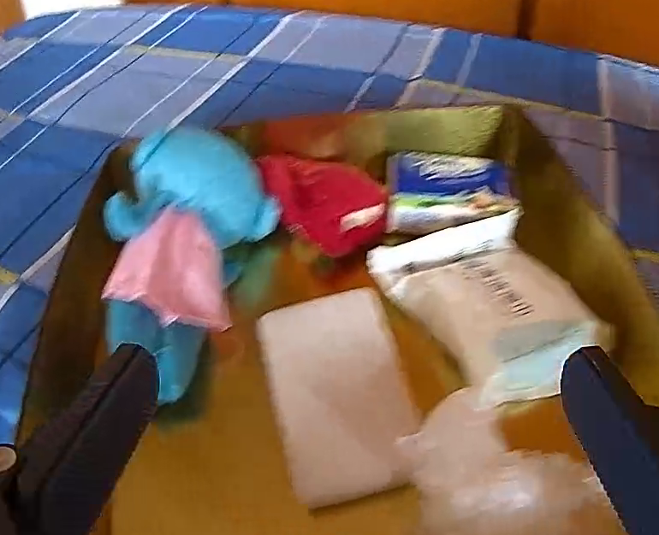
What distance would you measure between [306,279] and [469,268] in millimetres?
89

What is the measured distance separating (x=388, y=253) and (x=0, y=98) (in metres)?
0.489

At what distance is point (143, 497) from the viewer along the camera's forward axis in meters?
0.215

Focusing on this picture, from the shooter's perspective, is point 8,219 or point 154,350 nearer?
point 154,350

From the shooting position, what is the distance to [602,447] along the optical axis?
87 mm

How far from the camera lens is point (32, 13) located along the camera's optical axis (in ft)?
4.870

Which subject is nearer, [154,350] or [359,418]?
[359,418]

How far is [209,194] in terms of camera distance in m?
0.271

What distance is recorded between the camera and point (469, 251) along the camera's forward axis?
0.284m

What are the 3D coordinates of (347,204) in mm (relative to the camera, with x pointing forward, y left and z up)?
(291, -10, 35)

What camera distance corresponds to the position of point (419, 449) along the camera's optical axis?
19.4cm

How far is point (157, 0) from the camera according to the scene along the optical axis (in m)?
0.690

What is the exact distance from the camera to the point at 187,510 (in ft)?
0.693

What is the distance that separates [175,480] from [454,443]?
4.93 inches

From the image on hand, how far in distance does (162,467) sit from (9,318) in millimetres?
145

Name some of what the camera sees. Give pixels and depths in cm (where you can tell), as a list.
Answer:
- clear bag [492,491]
- pink cloth [184,226]: 25.9 cm
- blue plaid bed [4,149]: 41.4 cm
- gold box [569,192]: 27.0 cm
- diaper pack [492,303]: 24.5 cm
- red cloth [329,201]: 29.2 cm

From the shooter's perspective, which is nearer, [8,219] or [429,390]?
[429,390]

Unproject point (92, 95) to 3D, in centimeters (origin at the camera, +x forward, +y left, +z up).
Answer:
(46.7, 24.0, 16.4)
